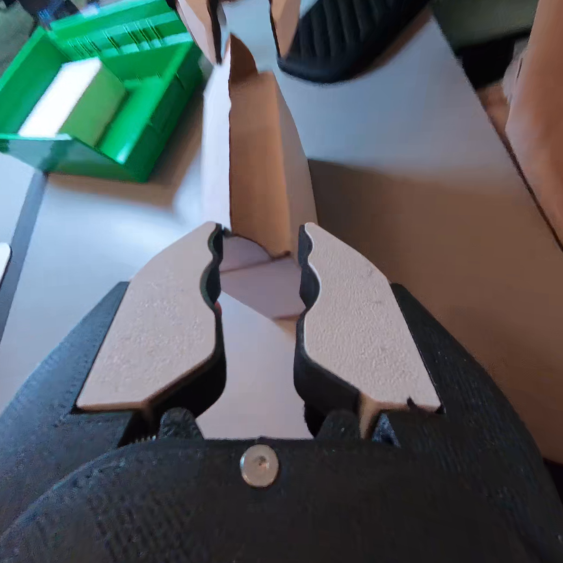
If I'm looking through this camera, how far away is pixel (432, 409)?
6.7 cm
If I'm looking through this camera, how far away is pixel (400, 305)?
9.0 cm
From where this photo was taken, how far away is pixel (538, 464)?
6.1 cm
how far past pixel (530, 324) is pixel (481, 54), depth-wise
14.3 cm
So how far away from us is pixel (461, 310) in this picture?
22.2 cm
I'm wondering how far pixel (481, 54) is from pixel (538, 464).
45.0 cm
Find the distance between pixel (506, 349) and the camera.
20.8 cm
